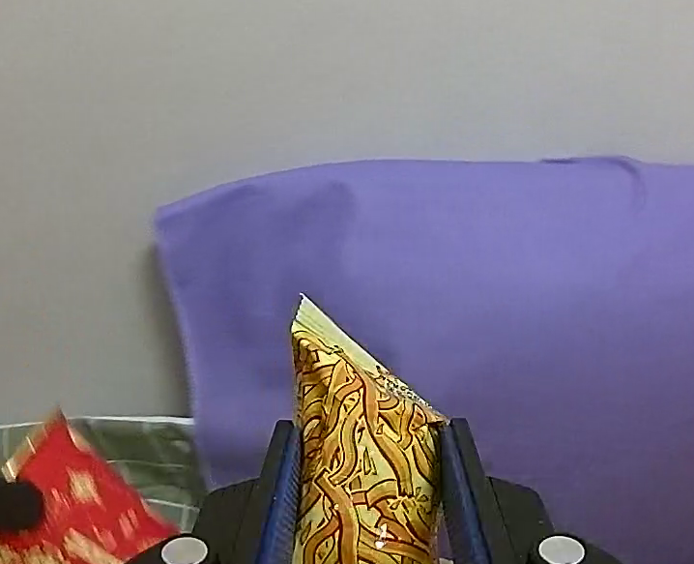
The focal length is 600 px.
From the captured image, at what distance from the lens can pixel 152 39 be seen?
0.393 meters

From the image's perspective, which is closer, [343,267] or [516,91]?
[343,267]

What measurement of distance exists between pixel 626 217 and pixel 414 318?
18.3 cm

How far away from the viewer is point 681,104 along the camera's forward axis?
46.8 cm

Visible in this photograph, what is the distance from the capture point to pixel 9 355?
17.54 inches

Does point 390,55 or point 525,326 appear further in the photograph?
point 390,55

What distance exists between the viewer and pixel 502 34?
0.428m

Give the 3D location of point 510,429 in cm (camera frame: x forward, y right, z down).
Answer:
(35.5, 10.2, 9.1)

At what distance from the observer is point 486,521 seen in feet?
0.279

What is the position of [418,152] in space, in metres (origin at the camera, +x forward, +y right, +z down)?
(0.447, 0.054, -0.099)

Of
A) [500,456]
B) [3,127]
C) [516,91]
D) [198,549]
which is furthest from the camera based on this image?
[516,91]

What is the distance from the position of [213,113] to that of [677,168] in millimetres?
380

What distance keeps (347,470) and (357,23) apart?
1.236ft

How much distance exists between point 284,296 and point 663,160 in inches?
14.18

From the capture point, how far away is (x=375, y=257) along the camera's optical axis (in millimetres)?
382

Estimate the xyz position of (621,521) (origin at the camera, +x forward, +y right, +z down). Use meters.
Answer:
(0.379, 0.199, 0.175)

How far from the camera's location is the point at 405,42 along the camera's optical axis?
42.1 centimetres

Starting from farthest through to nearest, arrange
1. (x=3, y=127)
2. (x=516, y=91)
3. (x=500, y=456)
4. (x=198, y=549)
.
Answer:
1. (x=516, y=91)
2. (x=3, y=127)
3. (x=500, y=456)
4. (x=198, y=549)

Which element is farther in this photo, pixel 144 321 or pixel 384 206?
pixel 144 321

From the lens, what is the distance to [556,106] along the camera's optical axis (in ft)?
1.484

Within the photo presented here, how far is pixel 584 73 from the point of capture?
0.447m

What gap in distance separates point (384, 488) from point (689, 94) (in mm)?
517

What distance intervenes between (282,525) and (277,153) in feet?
1.204
